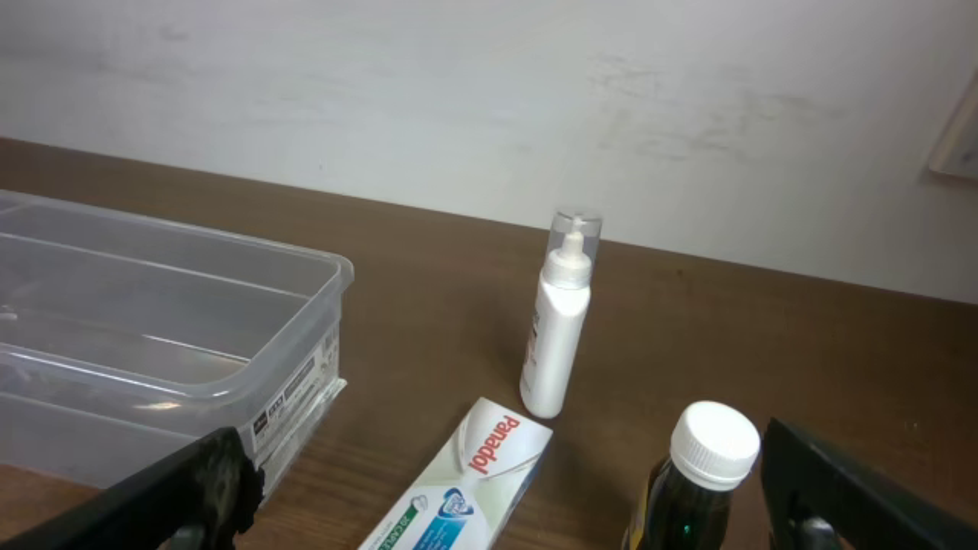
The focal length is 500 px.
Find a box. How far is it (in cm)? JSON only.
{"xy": [450, 514], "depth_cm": 24.3}
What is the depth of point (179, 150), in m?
0.694
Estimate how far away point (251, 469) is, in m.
0.096
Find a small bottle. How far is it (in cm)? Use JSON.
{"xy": [561, 291], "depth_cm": 30.1}
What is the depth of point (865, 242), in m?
0.564
